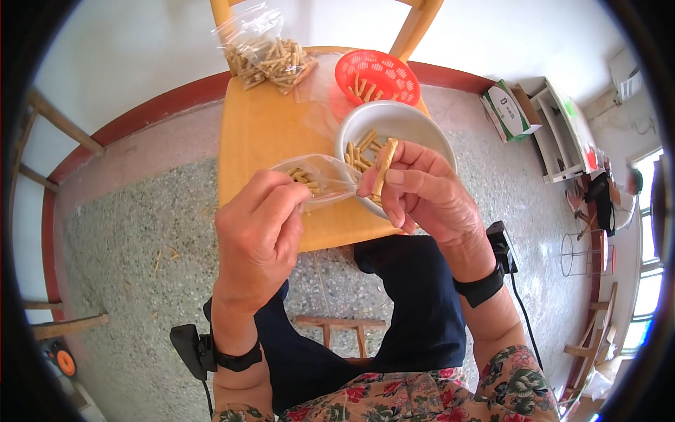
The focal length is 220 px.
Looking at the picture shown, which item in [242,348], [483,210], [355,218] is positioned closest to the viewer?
[242,348]

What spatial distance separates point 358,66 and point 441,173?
0.326 meters

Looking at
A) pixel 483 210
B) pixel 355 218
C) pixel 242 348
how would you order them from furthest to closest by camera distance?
pixel 483 210, pixel 355 218, pixel 242 348

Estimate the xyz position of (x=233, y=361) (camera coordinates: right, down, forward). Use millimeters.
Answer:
(-112, 162, 167)

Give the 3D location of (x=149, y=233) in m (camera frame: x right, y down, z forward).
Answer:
(-0.730, 0.095, 0.589)

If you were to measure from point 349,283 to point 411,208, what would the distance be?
567 mm

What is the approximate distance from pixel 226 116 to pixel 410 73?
365 millimetres

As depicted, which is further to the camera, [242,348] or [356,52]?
[356,52]

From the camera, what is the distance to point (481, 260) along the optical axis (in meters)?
0.180

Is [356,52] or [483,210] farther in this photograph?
[483,210]

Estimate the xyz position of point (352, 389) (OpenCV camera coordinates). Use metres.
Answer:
(0.018, 0.249, 0.220)

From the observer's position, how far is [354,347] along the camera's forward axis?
2.185 feet

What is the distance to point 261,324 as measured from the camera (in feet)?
1.005

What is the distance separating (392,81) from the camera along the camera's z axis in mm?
384

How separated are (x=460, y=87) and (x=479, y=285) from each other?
4.008 feet

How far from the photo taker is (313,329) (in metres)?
0.663

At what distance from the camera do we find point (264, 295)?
14.6 centimetres

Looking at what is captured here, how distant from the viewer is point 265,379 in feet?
0.731

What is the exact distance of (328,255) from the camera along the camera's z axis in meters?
0.715

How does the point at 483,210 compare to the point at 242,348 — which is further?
the point at 483,210

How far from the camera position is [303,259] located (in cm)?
70.2

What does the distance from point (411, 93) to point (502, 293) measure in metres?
0.368

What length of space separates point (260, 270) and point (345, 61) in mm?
385
